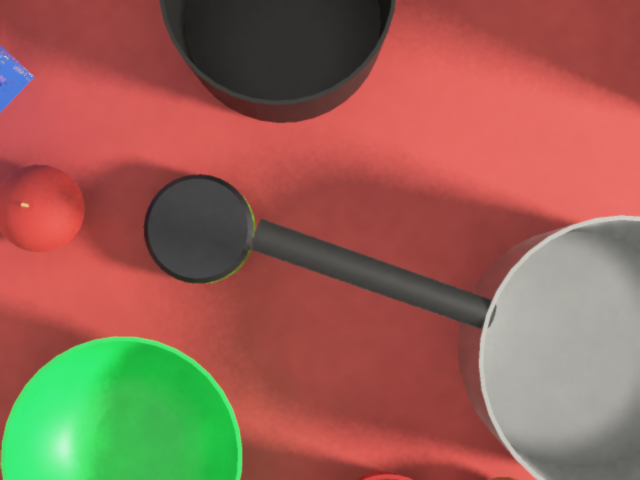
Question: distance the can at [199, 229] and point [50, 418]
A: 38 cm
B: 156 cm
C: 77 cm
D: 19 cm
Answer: D

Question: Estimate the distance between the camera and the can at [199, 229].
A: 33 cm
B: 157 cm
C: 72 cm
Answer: C

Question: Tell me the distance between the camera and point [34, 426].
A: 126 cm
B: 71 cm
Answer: B

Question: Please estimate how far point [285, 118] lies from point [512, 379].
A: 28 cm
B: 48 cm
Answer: A

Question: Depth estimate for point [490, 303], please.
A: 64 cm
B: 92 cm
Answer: A

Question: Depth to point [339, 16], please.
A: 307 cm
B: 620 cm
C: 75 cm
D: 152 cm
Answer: C

